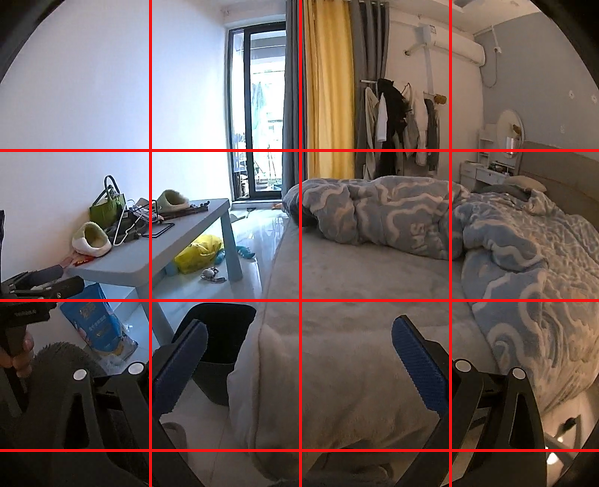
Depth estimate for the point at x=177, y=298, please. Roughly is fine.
Around 112 cm.
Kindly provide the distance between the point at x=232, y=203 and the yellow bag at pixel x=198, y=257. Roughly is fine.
Around 136 cm.
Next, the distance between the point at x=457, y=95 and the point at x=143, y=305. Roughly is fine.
Around 315 cm.
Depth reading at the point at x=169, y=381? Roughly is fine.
Around 7 cm.
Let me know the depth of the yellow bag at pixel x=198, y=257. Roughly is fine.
Around 136 cm.
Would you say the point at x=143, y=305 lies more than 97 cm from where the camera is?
No.
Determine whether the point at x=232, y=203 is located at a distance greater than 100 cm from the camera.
Yes.
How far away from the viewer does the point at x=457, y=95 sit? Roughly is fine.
Around 166 cm.
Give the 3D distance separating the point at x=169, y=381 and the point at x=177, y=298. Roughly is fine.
Around 123 cm.
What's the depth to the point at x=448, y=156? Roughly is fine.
Around 202 cm.
